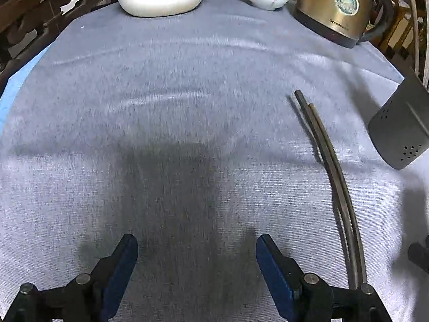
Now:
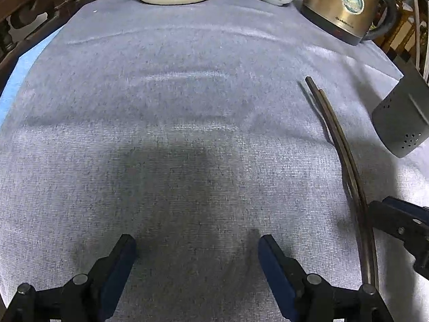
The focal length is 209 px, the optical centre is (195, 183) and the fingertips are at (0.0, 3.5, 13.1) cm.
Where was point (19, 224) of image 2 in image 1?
[12, 251]
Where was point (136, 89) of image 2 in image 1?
[115, 115]
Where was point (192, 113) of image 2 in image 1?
[169, 141]
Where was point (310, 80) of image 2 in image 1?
[299, 94]
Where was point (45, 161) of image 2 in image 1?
[31, 192]
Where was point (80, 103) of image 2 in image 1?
[63, 132]
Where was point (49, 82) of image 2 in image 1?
[36, 107]
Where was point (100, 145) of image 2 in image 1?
[80, 178]
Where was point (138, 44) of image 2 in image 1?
[120, 64]
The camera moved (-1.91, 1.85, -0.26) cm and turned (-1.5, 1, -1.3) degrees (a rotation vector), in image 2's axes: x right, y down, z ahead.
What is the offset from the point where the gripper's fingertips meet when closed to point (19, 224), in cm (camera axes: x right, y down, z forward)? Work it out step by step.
Match in image 1: (12, 251)
Lens distortion: too large to triangulate
Depth by eye: about 11.7 cm
Right of the camera: about -13.7 cm
Down from the camera: about 3.1 cm
From the fingertips = (right, down, depth) - fingertips = (-13.7, 3.1, 11.7) - (0.0, 3.5, 13.1) = (-13.7, -0.4, -1.4) cm
Between the fingers? no
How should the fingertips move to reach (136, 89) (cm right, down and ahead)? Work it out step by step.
Match in image 1: (115, 115)
Lens distortion: large, but it mostly cancels out here
Without the rotation = (115, 115) rotated by (1.5, -1, 1.3) degrees = (112, 107)
Shift in x = 112 - 136 = -24 px
Pixels from centre = 112 - 195 = -83 px
Depth = (focal length * move right - pixels from centre * move ahead) / shift = (209 * (-1.91) - (-83) * (-0.26)) / (-24) = (-399.19 - 21.58) / (-24) = -420.77 / (-24) = 17.5 cm
Right of the camera: about -5.5 cm
Down from the camera: about -8.8 cm
From the fingertips = (right, down, depth) - fingertips = (-5.5, -8.8, 17.5) - (0.0, 3.5, 13.1) = (-5.5, -12.3, 4.4) cm
Between the fingers? no
